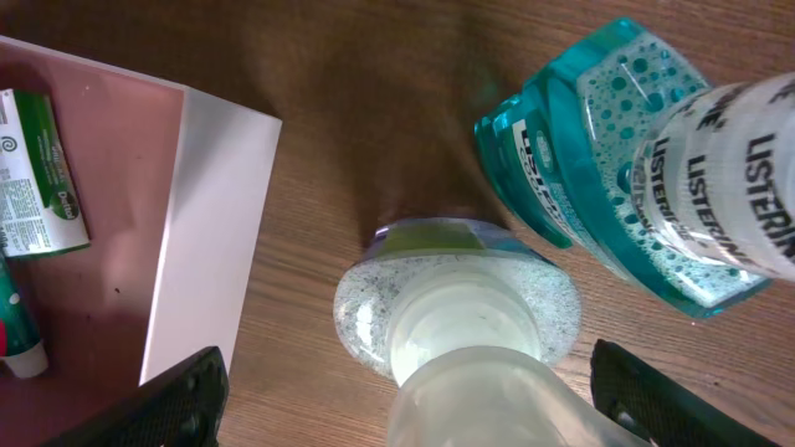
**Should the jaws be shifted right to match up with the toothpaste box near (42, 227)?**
No.

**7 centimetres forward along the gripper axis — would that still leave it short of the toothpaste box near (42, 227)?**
Yes.

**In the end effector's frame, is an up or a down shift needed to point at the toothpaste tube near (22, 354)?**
Down.

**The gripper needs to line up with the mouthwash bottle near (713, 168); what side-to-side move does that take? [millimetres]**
Right by 47 millimetres.

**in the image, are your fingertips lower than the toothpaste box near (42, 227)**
Yes.

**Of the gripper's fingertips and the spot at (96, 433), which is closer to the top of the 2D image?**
The gripper's fingertips.

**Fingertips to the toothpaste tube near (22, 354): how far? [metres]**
0.259 metres.

